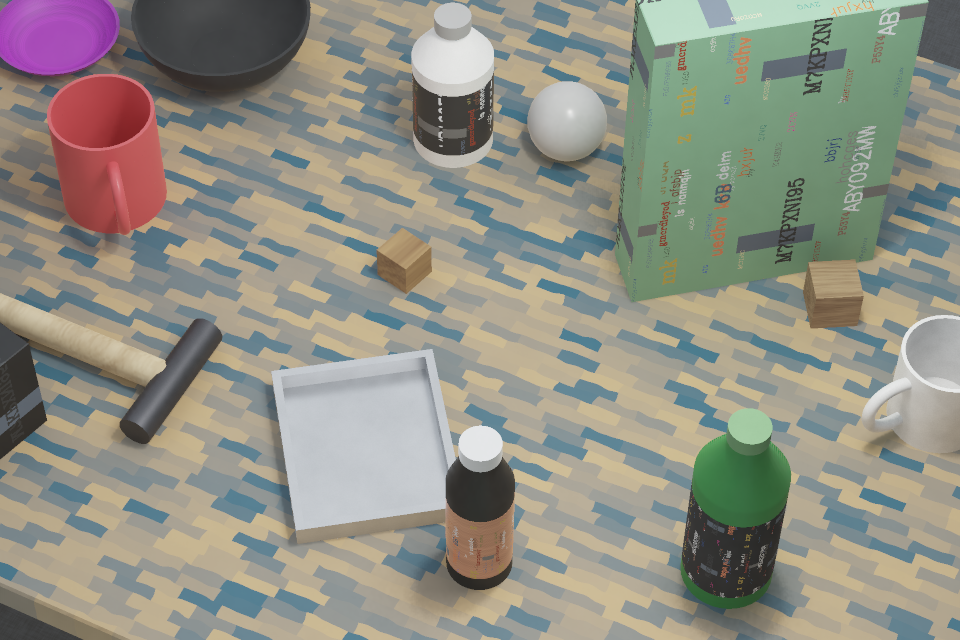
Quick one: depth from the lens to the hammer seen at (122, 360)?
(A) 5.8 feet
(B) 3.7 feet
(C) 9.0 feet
A
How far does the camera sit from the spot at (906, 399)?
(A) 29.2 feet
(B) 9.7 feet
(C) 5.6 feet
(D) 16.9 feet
C
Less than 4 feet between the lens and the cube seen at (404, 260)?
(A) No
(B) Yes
A
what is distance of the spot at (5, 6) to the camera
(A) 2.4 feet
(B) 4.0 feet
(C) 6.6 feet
C
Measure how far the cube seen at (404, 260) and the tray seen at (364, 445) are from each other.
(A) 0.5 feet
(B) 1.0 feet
A
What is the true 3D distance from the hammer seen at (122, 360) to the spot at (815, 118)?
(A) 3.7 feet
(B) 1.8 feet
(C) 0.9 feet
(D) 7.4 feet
B
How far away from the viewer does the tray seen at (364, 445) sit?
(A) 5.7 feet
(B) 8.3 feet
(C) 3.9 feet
A
